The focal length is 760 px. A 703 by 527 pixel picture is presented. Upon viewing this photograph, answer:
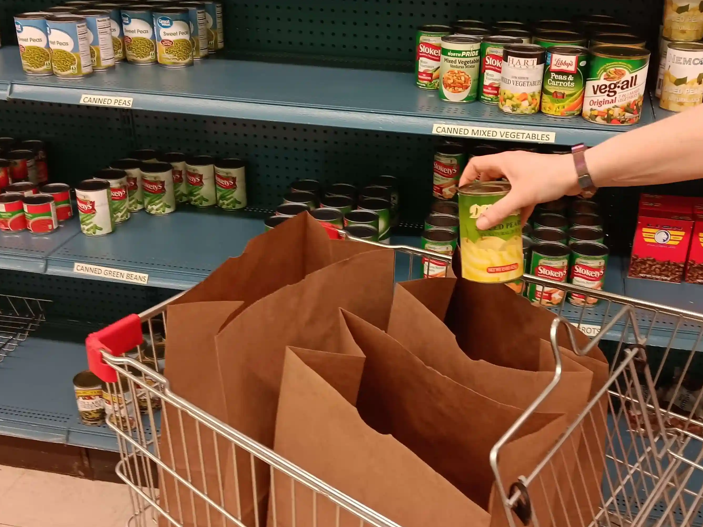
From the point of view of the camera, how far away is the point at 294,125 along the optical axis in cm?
232

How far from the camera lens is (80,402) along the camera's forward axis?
7.34 ft

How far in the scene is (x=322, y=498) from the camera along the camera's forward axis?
91cm

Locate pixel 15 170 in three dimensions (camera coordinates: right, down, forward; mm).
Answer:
(-1028, -287, 2382)

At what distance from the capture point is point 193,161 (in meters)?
2.34

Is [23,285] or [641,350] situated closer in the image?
[641,350]

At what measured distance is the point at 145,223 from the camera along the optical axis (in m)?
2.28

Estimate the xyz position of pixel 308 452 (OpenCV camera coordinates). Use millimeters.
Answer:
(-52, 228, 918)

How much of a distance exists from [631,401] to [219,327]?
60 centimetres

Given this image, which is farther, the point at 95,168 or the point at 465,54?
the point at 95,168

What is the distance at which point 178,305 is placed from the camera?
982mm

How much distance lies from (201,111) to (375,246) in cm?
81

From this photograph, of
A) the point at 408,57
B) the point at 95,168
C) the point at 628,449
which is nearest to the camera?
the point at 628,449

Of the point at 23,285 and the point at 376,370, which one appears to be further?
the point at 23,285

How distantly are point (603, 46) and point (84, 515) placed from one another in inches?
73.0

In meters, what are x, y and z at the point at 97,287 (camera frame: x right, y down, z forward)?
(-0.90, 0.09, 2.73)

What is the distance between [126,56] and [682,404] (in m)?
1.82

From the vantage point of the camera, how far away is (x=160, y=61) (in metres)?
2.08

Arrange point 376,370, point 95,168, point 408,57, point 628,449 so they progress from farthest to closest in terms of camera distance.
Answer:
point 95,168 > point 408,57 > point 628,449 > point 376,370

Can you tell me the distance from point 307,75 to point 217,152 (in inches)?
21.8

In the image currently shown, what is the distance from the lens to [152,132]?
2.49 metres

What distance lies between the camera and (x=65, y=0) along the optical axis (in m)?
2.41

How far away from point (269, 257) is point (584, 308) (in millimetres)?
919
